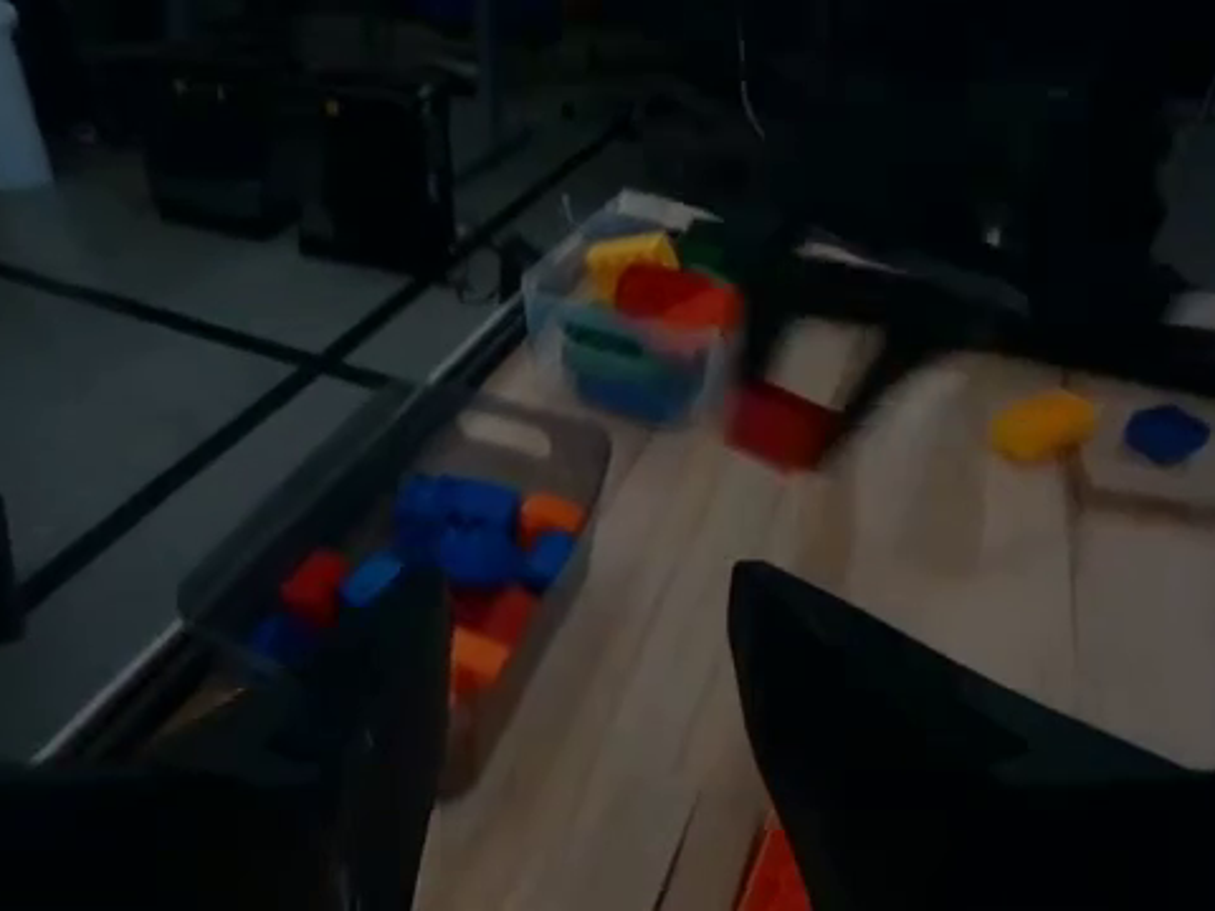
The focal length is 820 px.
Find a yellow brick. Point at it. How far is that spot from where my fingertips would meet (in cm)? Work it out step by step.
Where the fingertips would meet: at (603, 606), depth ≈ 11.0 cm
Yellow brick: at (1046, 421), depth ≈ 53.4 cm
Forward = object depth − fingertip depth = 53.4 − 11.0 = 42.4 cm
Right of the fingertips ≈ 33.1 cm
Down from the fingertips ≈ -4.7 cm
Distance = √(forward² + right² + down²) = √(42.4² + 33.1² + (-4.7)²) = 54.0 cm
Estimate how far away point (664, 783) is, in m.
0.361
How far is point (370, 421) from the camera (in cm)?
46.5
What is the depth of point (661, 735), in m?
0.379
